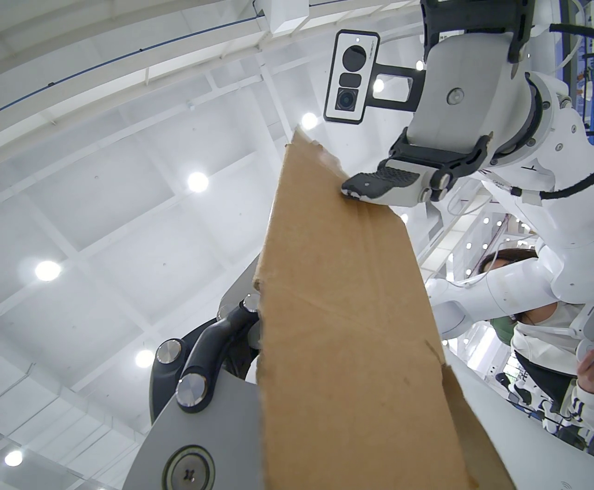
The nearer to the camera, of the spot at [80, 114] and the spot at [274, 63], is the spot at [80, 114].
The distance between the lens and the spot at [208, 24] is 3.09 m.
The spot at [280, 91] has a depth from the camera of 3.85 m.
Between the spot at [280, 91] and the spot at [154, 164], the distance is 2.49 m.
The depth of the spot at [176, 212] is 3.95 m.
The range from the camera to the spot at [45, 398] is 3.72 m.
